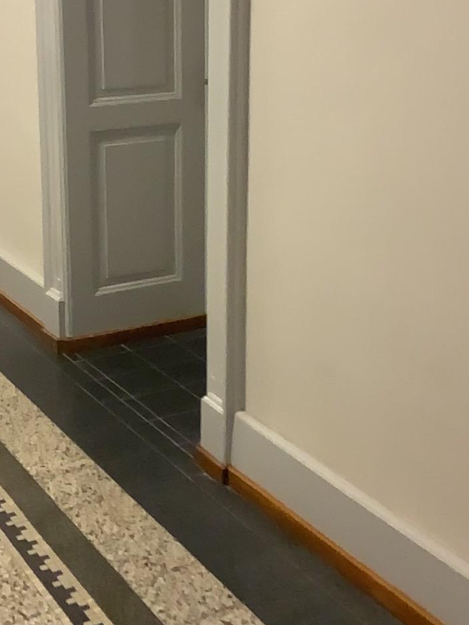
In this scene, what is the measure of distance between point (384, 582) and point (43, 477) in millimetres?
1067

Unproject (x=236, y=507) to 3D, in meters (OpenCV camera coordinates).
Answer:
(0.00, 0.54, 2.99)

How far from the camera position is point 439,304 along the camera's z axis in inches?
90.7

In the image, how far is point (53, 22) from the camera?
3.72 m

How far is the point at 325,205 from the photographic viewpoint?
2583 mm

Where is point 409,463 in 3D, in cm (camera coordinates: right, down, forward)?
(40, 34, 248)

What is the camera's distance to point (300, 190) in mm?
2664

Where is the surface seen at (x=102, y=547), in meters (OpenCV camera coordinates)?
(-0.34, 0.60, 2.76)

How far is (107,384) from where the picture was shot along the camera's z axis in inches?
150

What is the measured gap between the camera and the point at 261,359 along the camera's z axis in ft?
9.71

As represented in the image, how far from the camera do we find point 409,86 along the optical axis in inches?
88.7

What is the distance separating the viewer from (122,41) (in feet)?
12.7

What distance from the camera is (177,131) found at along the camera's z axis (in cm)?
413
